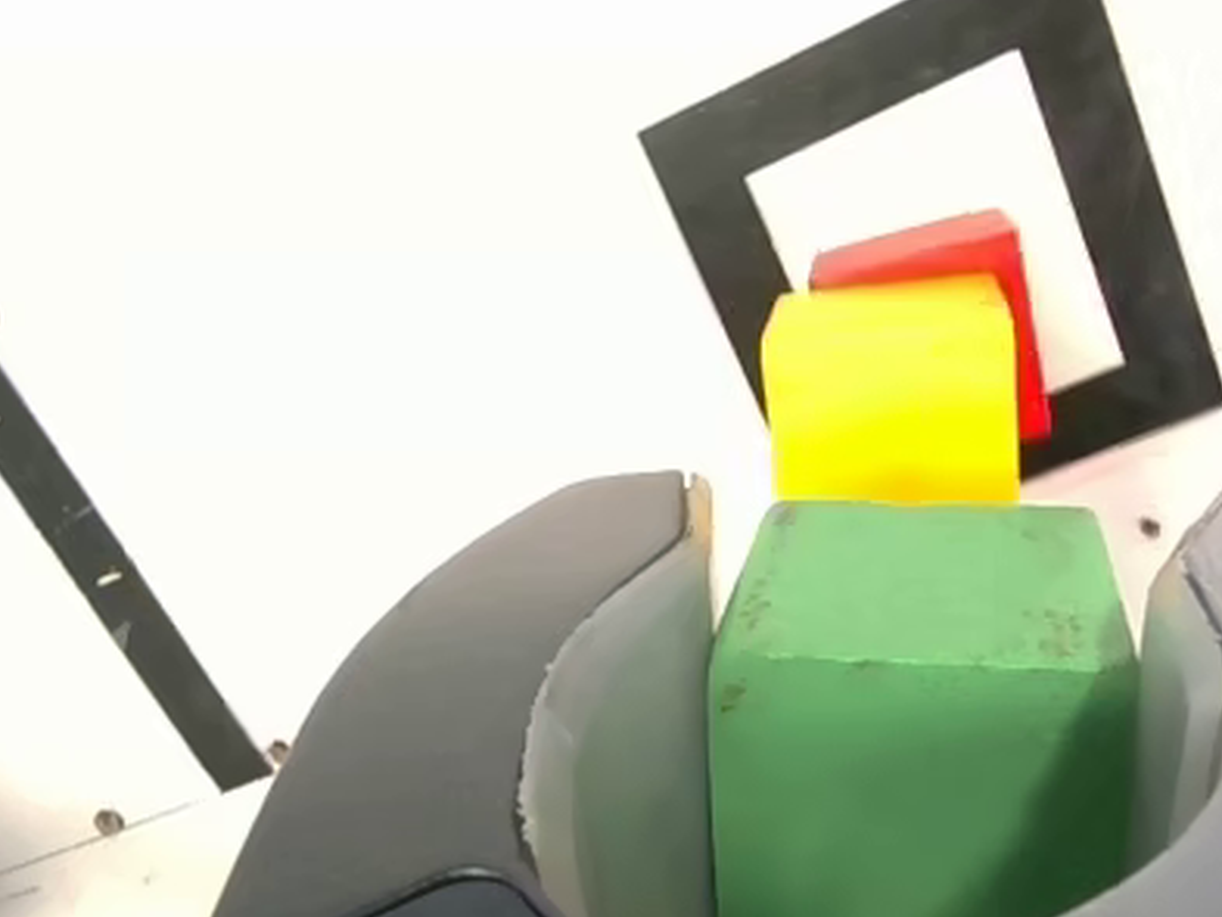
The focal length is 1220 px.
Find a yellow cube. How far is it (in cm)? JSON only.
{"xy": [890, 396], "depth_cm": 19.0}
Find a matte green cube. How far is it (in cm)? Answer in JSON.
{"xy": [918, 825], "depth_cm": 10.9}
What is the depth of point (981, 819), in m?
0.108
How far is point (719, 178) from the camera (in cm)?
26.2
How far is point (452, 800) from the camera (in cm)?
8.0
